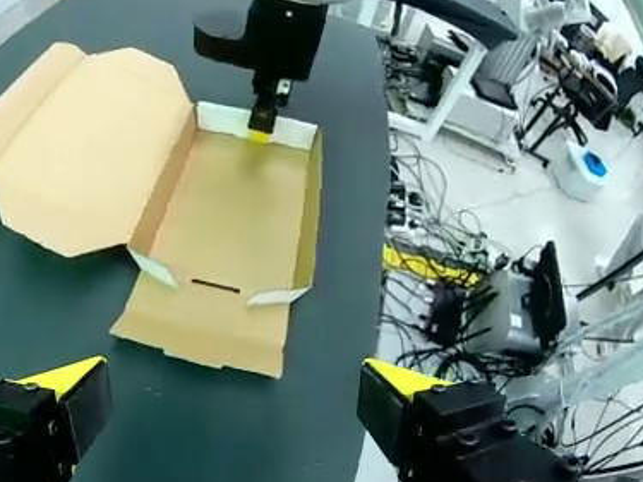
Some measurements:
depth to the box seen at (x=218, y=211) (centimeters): 34.5
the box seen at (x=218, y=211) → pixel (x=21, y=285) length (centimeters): 20.9
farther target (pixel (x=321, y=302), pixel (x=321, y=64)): pixel (x=321, y=64)
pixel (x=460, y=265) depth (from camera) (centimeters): 138.0
